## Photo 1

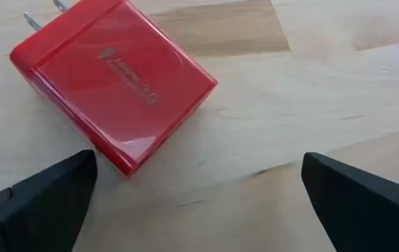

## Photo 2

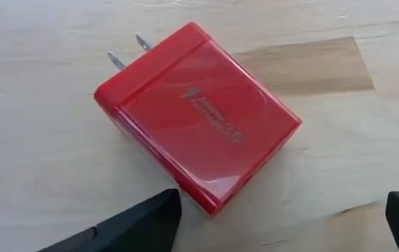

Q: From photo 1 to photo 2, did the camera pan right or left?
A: left
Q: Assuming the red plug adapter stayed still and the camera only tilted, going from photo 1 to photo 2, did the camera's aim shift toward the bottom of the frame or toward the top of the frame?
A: toward the top of the frame
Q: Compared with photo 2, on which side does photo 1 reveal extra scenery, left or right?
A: right
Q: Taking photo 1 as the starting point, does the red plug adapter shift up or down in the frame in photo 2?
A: down
